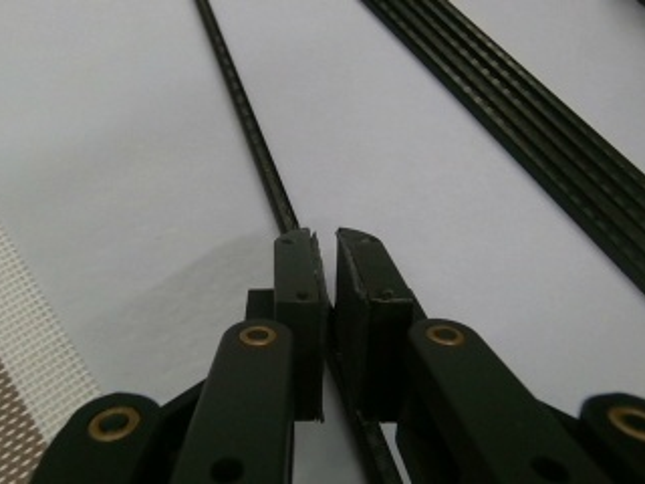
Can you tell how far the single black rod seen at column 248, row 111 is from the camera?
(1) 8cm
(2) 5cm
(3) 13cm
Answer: 3
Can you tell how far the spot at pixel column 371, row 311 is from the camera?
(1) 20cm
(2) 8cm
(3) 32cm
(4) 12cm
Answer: 2
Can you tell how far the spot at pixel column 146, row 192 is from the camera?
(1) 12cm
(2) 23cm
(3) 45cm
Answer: 1
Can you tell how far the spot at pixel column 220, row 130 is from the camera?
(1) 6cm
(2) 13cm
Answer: 2
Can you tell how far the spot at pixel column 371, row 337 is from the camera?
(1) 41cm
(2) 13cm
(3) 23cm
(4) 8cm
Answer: 4
